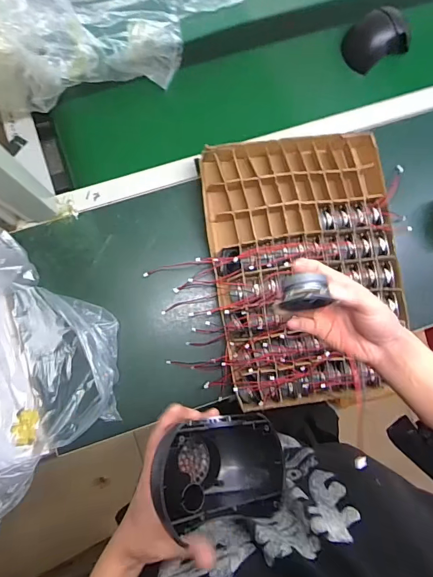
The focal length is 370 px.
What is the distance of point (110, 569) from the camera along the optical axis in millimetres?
354

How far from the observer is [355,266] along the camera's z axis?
0.650 m

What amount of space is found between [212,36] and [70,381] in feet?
2.325

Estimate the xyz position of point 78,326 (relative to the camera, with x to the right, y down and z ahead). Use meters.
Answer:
(-0.222, 0.062, 0.605)

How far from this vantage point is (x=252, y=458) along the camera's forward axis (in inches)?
15.01

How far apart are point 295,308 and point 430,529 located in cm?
19.4

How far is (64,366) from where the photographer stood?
64.5 cm

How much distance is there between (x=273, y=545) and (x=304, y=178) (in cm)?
54.9

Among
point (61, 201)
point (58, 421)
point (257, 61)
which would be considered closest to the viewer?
point (58, 421)

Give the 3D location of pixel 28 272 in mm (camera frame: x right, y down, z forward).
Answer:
(-321, -28, 640)

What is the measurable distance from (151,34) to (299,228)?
1.556 feet

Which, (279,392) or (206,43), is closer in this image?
(279,392)

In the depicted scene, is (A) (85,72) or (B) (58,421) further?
(A) (85,72)

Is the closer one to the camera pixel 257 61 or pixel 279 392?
pixel 279 392

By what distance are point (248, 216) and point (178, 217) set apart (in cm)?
12.9

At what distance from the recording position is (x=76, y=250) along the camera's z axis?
677 millimetres

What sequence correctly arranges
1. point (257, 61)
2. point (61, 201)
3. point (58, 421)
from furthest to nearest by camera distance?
1. point (257, 61)
2. point (61, 201)
3. point (58, 421)

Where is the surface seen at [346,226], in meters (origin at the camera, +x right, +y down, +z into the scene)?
(0.227, -0.108, 0.656)

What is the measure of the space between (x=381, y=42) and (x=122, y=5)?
1.659 feet

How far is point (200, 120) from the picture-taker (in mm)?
833

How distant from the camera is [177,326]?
672mm

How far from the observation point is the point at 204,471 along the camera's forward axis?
38.0 centimetres

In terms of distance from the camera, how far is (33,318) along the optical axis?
638 mm
